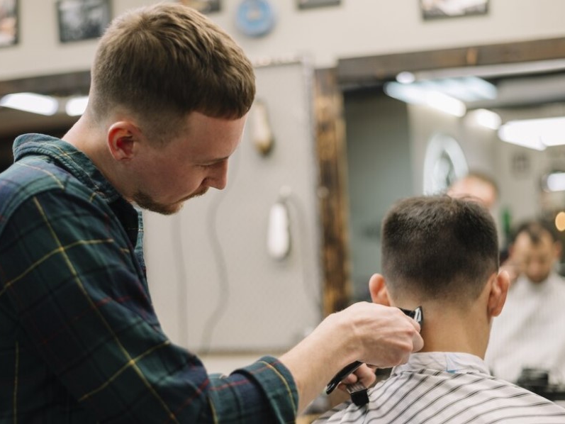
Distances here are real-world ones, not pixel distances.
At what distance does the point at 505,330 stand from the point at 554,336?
27cm

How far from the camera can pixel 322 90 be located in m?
4.10

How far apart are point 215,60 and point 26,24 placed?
3926 mm

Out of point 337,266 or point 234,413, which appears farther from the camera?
point 337,266

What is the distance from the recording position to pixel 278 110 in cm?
419

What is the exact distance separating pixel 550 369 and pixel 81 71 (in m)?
3.11

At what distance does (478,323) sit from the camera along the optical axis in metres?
1.63

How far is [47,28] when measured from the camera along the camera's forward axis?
457 centimetres

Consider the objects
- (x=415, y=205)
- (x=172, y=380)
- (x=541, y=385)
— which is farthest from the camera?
(x=541, y=385)

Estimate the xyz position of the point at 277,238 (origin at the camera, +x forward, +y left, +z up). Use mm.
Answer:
(4082, 27, -146)

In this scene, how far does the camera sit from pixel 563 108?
25.9 ft

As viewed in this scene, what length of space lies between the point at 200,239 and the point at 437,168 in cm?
304

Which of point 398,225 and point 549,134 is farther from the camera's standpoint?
point 549,134

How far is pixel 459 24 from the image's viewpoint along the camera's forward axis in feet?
13.0

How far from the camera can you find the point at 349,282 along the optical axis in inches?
160

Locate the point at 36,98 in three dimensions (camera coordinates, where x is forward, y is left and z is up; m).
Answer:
(4.95, 1.65, 0.76)

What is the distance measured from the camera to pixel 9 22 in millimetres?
4635

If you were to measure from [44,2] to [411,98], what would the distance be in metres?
3.15

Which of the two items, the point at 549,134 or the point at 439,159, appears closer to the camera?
the point at 439,159

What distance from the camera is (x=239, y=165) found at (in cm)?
425

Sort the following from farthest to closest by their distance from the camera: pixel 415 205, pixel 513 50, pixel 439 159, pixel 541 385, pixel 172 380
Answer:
pixel 439 159 > pixel 513 50 > pixel 541 385 > pixel 415 205 > pixel 172 380

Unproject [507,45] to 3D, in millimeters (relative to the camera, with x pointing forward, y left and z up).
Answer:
(3845, -1167, 861)

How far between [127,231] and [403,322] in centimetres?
47
